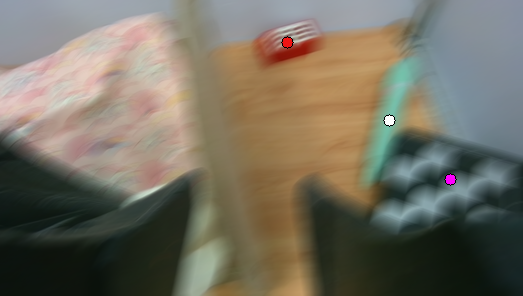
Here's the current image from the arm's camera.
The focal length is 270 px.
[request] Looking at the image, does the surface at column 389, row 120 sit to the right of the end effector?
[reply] Yes
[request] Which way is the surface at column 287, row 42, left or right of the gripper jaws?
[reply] Right.
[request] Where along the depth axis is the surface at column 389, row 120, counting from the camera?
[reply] Somewhere near 41.5 cm.
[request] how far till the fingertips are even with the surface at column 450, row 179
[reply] 11.2 cm or so.
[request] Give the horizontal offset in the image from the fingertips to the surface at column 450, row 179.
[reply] Looks like 26.5 cm right.
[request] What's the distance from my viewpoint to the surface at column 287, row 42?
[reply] That's 52.5 cm.
